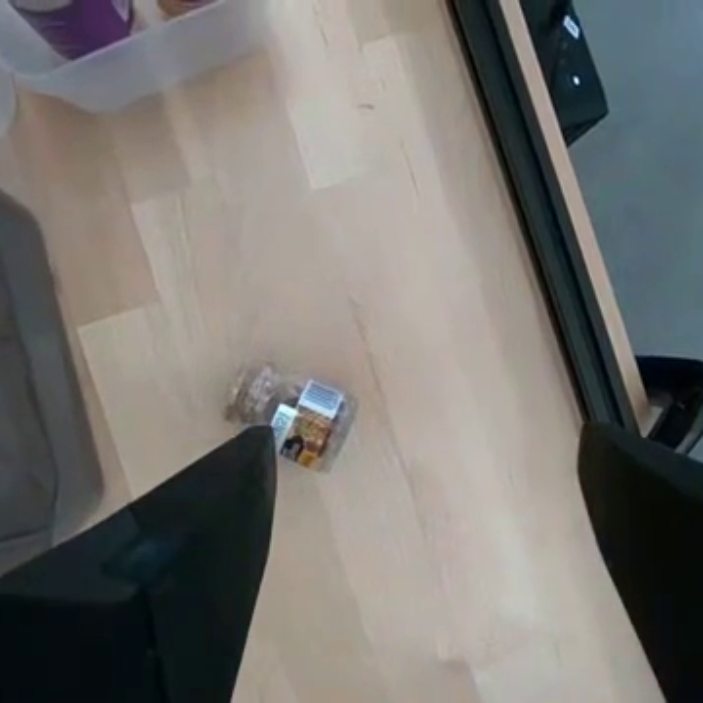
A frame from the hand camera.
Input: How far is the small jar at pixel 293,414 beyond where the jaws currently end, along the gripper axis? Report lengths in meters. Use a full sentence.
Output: The along-axis distance from the fingertips to the small jar at pixel 293,414 works out to 0.174 meters.
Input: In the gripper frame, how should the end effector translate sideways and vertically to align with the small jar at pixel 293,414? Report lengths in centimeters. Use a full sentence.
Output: To center the small jar at pixel 293,414 on the tool axis, the gripper moves 4.1 centimeters left and 7.7 centimeters down.
